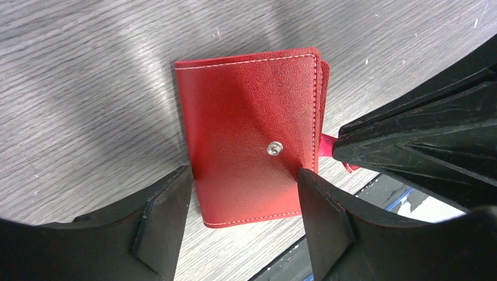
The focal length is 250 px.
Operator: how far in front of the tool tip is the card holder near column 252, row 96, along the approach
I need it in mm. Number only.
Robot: 18
